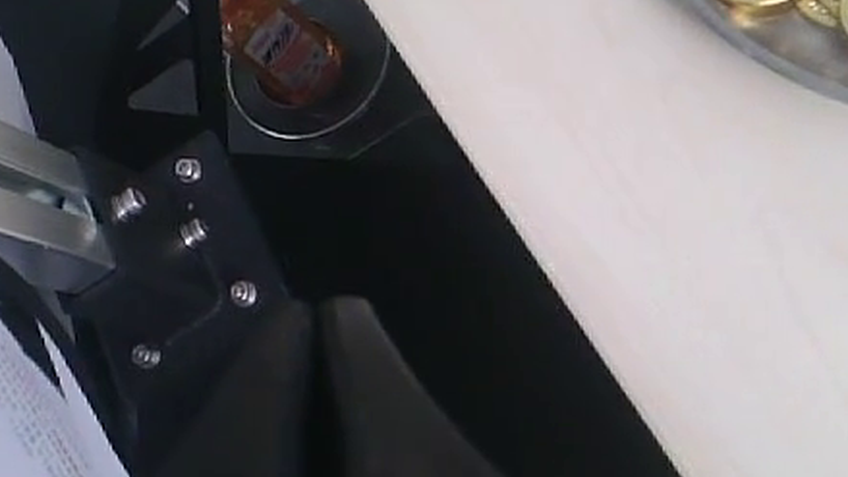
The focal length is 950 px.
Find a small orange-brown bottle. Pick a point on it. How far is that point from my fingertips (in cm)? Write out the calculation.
Where the fingertips would meet: pixel (316, 375), depth ≈ 12.0 cm
Small orange-brown bottle: pixel (275, 39), depth ≈ 125.2 cm
Ahead = object depth - fingertip depth = 125.2 - 12.0 = 113.2 cm
Right of the fingertips ≈ -3.9 cm
Down from the fingertips ≈ -12.4 cm
Total distance = sqrt(ahead^2 + right^2 + down^2) = sqrt(113.2^2 + (-3.9)^2 + (-12.4)^2) = 113.9 cm
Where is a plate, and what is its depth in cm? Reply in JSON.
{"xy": [806, 53], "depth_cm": 30.6}
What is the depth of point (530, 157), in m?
0.34
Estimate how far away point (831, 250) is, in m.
0.29
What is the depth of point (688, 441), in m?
0.29
